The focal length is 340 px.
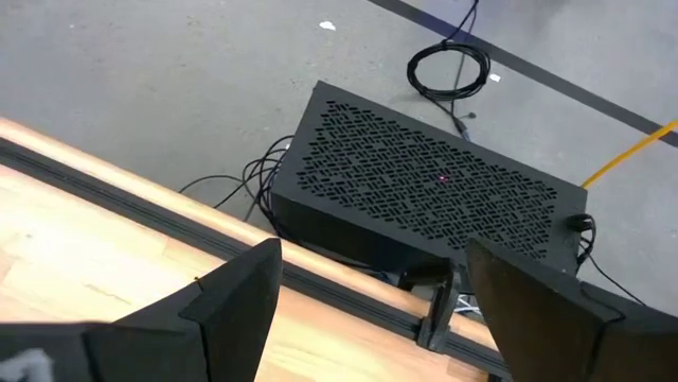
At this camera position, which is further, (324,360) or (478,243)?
(324,360)

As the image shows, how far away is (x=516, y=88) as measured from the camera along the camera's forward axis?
1.465 metres

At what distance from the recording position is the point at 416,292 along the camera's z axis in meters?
0.395

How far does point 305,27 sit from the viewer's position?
1366mm

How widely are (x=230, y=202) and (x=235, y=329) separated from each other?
1.155 metres

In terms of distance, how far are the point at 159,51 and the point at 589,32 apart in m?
1.882

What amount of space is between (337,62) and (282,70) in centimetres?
22.0

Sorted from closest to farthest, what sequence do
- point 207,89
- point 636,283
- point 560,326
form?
point 560,326 → point 207,89 → point 636,283

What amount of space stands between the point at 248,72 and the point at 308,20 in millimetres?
336

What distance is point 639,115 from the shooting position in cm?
153.0

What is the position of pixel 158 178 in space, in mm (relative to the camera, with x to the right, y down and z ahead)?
(-616, -49, 1159)

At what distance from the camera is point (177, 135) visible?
1.202m

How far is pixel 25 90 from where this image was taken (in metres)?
1.158

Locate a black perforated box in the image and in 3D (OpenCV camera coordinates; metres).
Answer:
(430,186), at (0.173, -0.014, 0.656)

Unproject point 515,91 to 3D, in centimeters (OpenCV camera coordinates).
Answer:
(75.1, -43.4, 146.0)

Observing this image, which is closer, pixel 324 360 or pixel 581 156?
pixel 324 360

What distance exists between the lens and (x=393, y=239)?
0.623 m

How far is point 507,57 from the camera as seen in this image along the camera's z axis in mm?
1492
